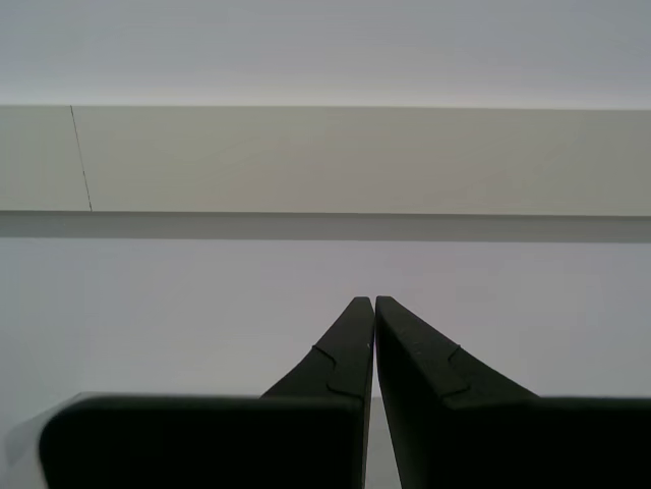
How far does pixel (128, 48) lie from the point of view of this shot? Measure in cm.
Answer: 42.4 centimetres
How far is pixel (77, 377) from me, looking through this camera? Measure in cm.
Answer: 55.1 centimetres
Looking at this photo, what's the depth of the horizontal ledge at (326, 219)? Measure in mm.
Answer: 502 millimetres
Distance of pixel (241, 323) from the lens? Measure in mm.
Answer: 535 millimetres
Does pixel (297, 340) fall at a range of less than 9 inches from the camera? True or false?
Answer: false
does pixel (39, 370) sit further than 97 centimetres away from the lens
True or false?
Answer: false
